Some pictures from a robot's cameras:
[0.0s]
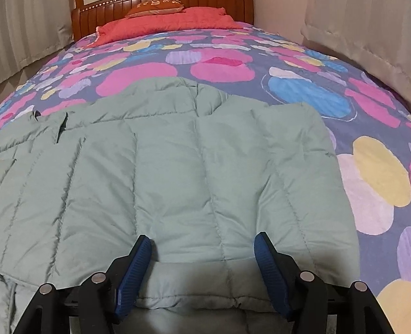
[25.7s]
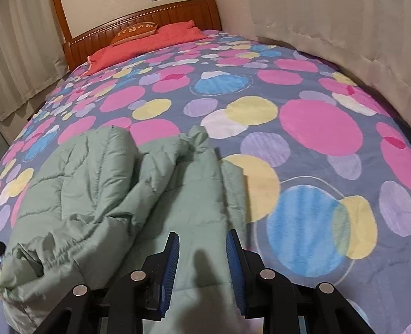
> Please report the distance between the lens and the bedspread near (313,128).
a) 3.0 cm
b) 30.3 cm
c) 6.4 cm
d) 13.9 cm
b
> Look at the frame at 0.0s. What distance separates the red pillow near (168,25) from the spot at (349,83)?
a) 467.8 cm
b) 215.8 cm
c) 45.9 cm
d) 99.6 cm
d
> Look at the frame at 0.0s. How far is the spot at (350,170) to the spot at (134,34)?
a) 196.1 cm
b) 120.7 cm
b
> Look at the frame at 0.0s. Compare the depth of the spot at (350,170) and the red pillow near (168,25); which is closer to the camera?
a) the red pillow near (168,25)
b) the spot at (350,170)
b
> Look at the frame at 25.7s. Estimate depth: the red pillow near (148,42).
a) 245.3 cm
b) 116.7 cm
b
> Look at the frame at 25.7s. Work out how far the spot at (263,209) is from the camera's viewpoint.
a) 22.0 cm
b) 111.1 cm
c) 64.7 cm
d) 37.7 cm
a
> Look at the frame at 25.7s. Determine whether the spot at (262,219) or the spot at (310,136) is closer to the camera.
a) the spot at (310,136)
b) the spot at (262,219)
b
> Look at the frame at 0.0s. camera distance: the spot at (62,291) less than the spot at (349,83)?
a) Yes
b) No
a
